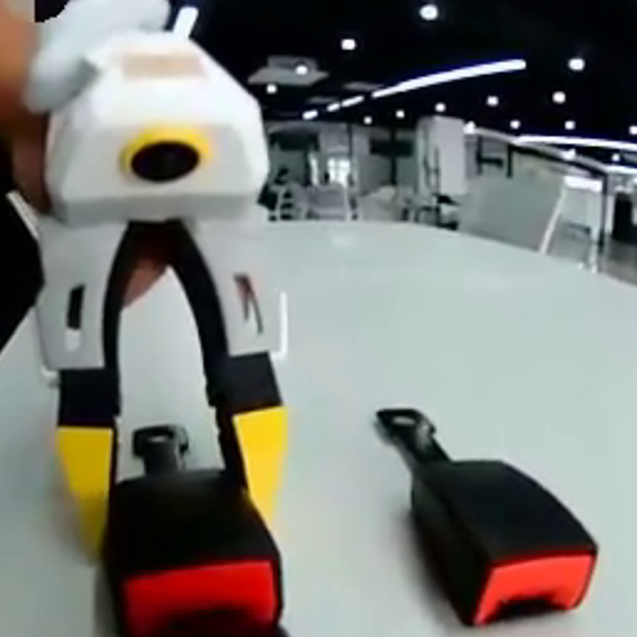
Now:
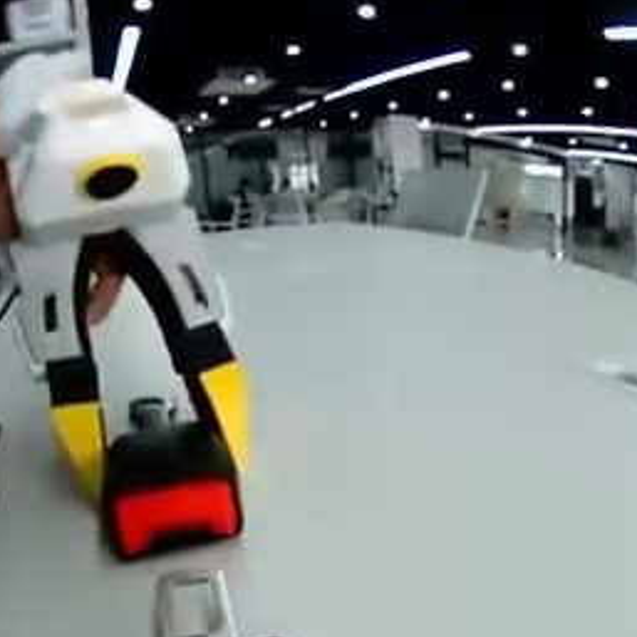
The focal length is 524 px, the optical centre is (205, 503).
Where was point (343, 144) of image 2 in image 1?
[385, 142]
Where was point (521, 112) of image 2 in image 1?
[569, 125]
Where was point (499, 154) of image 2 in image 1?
[541, 164]
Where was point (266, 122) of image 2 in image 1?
[311, 114]
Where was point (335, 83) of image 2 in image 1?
[387, 80]
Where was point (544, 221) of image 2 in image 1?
[580, 235]
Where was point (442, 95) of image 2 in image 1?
[491, 101]
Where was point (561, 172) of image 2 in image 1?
[601, 186]
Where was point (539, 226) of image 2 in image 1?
[575, 239]
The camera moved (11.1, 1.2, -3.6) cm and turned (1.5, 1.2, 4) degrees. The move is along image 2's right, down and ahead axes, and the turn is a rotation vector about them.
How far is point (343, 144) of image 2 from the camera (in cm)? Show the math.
Same point in image 1: (385, 142)
Lens distortion: too large to triangulate
Depth ≈ 487.6 cm
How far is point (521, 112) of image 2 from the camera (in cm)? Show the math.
Same point in image 1: (569, 125)
Lens distortion: too large to triangulate
Depth ≈ 402.6 cm
